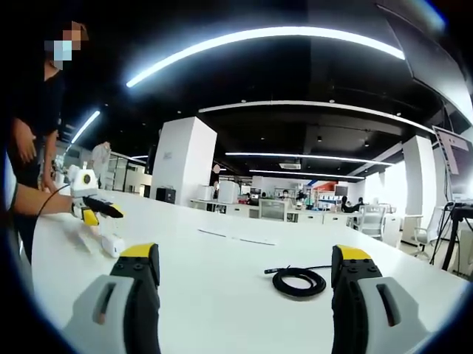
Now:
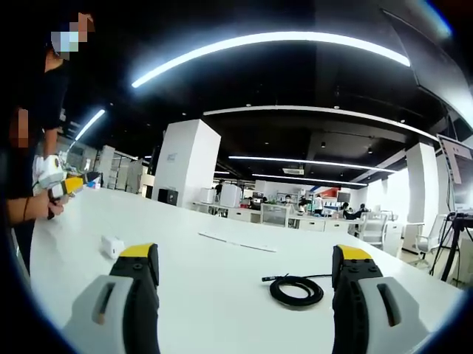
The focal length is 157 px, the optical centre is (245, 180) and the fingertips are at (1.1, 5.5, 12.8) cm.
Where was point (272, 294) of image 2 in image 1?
[274, 286]
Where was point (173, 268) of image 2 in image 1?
[174, 266]
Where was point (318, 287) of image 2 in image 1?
[320, 277]
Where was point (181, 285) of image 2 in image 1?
[183, 281]
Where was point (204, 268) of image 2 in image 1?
[205, 263]
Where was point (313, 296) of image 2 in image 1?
[316, 286]
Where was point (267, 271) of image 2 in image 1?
[268, 263]
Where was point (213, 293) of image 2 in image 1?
[215, 287]
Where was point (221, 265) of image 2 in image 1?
[222, 259]
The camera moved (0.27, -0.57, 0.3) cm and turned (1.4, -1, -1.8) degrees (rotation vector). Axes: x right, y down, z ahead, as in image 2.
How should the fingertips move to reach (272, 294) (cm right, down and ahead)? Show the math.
Match in image 1: (274, 286)
Lens distortion: too large to triangulate
Depth: about 19.6 cm
Right of the camera: about 4.2 cm
Down from the camera: about 18.0 cm
From the fingertips = (right, down, depth) - fingertips = (4.2, 18.0, 19.6) - (1.1, 5.5, 12.8) = (3.1, 12.5, 6.8) cm
Between the fingers? no
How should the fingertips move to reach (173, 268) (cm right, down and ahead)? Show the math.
Match in image 1: (174, 266)
Lens distortion: too large to triangulate
Depth: about 24.0 cm
Right of the camera: about -13.7 cm
Down from the camera: about 16.8 cm
From the fingertips = (right, down, depth) - fingertips = (-13.7, 16.8, 24.0) - (1.1, 5.5, 12.8) = (-14.8, 11.3, 11.2) cm
Between the fingers? no
